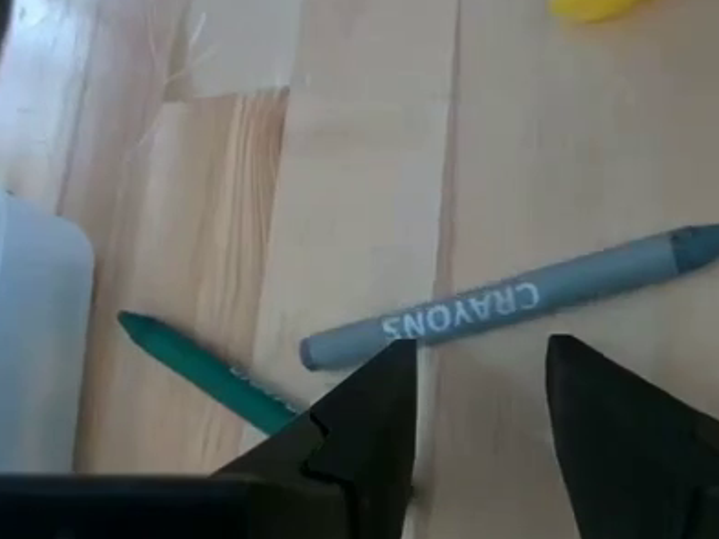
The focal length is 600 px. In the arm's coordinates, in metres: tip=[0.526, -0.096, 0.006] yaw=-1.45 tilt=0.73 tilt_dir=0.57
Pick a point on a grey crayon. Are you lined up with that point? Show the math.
Grey crayon: pixel (529, 296)
Spot straight below the gripper: (490, 369)
Gap right in the image ≈ 0.009 m
Gap up in the image ≈ 0.013 m
Image right, in the arm's axes = (cos(yaw), sin(yaw)) = (cos(-1.45), sin(-1.45)) = (0.121, -0.993)
Image up, in the arm's axes = (-sin(yaw), cos(yaw)) = (0.993, 0.121)
Move = gap right × image right + gap up × image up = 0.009 × (0.121, -0.993) + 0.013 × (0.993, 0.121) = (0.014, -0.007) m
New position = tip + move = (0.526, -0.096) + (0.014, -0.007) = (0.540, -0.103) m
Length of the move = √(0.014² + (-0.007)²) = 0.016 m
Lined up (within 0.02 m)? 0.016 < 0.02, so yes
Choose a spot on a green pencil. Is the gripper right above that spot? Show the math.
Green pencil: pixel (208, 371)
Spot straight below the gripper: (490, 369)
Gap right in the image ≈ -0.063 m
Gap up in the image ≈ 0.002 m
Image right, in the arm's axes = (cos(yaw), sin(yaw)) = (cos(-1.45), sin(-1.45)) = (0.121, -0.993)
Image up, in the arm's axes = (-sin(yaw), cos(yaw)) = (0.993, 0.121)
Move = gap right × image right + gap up × image up = -0.063 × (0.121, -0.993) + 0.002 × (0.993, 0.121) = (-0.006, 0.063) m
New position = tip + move = (0.526, -0.096) + (-0.006, 0.063) = (0.520, -0.033) m
Length of the move = √((-0.006)² + 0.063²) = 0.063 m
Lined up (within 0.02 m)? 0.063 ≥ 0.02, so no
